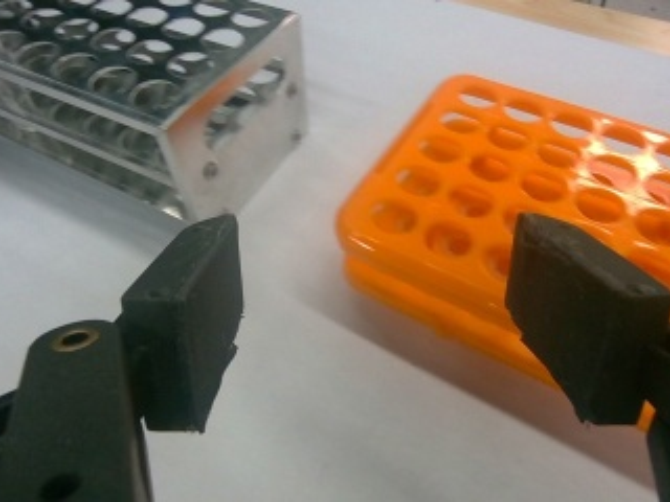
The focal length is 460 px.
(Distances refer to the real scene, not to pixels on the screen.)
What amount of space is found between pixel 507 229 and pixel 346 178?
0.109m

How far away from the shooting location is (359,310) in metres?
0.207

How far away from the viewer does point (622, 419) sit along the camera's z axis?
7.7cm

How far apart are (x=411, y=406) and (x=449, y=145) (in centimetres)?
11.3

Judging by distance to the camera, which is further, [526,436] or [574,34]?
[574,34]

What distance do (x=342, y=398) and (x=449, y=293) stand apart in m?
0.062

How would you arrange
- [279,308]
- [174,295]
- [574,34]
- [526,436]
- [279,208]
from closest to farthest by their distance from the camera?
[174,295] → [526,436] → [279,308] → [279,208] → [574,34]

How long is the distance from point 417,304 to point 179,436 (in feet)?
0.347

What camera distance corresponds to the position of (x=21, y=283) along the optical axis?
0.222 metres

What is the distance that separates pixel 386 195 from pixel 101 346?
13.4 centimetres

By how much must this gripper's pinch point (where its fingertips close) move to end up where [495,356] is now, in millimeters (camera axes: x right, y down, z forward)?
(52, 35, 64)

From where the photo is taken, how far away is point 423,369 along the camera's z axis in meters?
0.190

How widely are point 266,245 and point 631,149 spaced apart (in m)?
0.173

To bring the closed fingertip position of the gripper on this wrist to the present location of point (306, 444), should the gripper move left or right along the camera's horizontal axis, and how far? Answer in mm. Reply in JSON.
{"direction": "left", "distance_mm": 21}

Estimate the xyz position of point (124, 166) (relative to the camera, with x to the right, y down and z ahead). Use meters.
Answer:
(-0.099, -0.040, 0.215)

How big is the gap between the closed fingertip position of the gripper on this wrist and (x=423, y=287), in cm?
6.3

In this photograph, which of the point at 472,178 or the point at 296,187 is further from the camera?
the point at 296,187

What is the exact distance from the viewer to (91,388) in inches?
2.34

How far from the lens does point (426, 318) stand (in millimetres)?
182

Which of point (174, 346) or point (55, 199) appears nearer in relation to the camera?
point (174, 346)

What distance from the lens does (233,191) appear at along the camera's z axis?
23.2 centimetres

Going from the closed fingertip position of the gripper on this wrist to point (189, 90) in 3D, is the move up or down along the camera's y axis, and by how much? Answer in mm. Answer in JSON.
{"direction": "up", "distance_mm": 72}

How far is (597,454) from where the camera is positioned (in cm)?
16.7

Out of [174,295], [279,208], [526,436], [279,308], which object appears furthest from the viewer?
[279,208]

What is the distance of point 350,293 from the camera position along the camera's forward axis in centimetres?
21.3

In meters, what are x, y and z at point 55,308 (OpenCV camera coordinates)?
(-0.130, 0.027, 0.213)

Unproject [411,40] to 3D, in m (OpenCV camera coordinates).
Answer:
(0.058, -0.160, 0.344)
